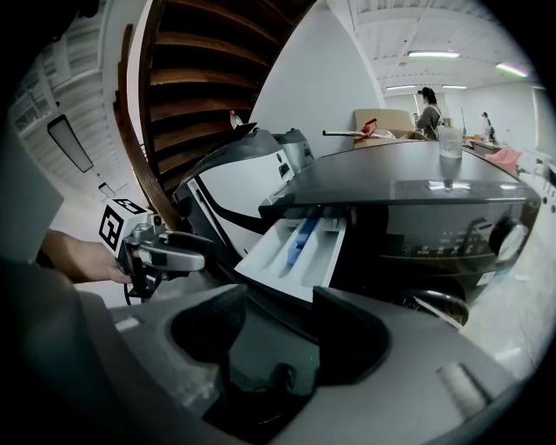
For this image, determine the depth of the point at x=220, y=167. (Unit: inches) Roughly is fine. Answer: 19
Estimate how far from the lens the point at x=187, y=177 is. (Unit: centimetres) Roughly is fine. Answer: 57
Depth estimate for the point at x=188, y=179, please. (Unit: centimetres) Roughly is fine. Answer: 55
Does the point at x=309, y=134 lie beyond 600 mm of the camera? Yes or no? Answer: Yes
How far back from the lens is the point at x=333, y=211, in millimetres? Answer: 203
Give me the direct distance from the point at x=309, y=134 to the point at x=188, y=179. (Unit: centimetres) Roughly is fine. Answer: 140
